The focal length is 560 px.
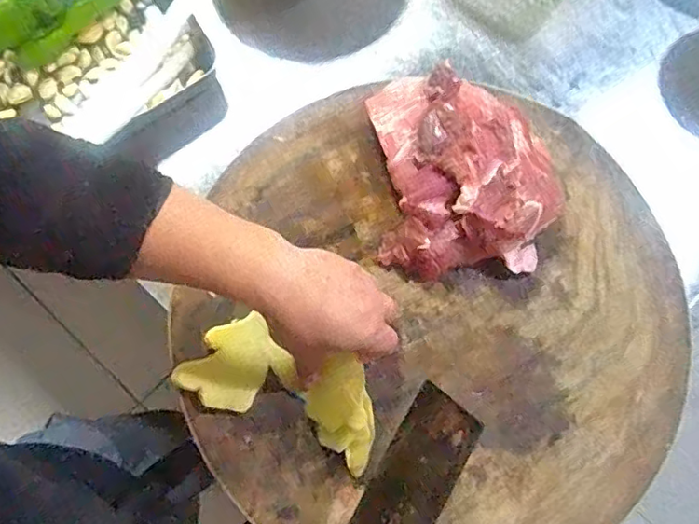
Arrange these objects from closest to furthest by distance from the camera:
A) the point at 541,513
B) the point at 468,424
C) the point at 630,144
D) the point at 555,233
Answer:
the point at 468,424, the point at 541,513, the point at 555,233, the point at 630,144

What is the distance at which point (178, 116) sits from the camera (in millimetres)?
629

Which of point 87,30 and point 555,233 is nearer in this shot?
point 555,233

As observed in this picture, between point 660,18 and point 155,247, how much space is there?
637 mm

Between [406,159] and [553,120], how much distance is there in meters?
0.163

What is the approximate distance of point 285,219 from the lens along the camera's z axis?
20.56 inches

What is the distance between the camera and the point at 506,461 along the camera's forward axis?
0.477 metres

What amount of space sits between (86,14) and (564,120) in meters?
0.532

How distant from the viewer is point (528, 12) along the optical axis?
66.1 cm

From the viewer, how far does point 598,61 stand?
0.644 m

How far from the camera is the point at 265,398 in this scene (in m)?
0.483

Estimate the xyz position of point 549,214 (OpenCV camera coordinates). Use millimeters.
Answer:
(177, -42, 492)

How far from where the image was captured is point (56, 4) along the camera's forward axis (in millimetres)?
587

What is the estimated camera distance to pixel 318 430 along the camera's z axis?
0.476 m

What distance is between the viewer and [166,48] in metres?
0.604

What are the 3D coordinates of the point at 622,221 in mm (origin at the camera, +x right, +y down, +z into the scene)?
(258, -38, 526)

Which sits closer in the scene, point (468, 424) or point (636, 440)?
point (468, 424)

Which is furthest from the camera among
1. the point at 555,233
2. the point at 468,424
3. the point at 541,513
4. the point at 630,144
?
the point at 630,144

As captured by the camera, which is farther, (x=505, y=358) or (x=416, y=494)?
(x=505, y=358)

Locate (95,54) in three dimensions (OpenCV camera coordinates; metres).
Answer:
(-0.288, -0.235, 0.632)

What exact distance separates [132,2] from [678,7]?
640mm

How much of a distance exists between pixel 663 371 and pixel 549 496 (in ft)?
0.495

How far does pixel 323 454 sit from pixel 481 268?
0.218 m
